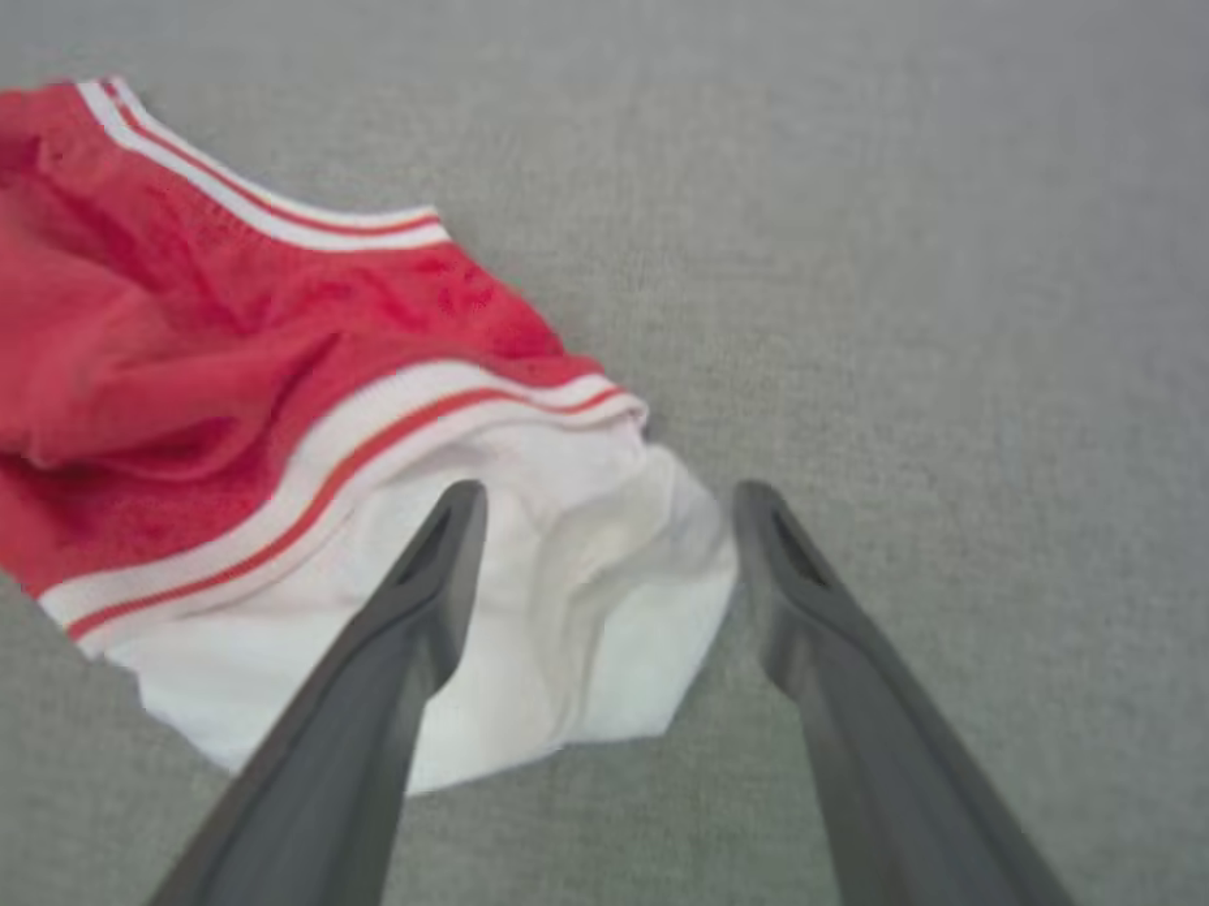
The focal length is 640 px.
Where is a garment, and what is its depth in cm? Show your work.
Pixel: (196, 369)
Edges: (52, 619), (338, 212)
Apparent span = √((338 - 52)² + (619 - 212)²) = 497 px
True span ≈ 13.1 cm
Depth = focal length · true span / apparent span = 640 · 13.1 / 497 = 16.9 cm
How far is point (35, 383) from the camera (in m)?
0.151
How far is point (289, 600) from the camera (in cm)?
14.5
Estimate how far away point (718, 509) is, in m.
0.160
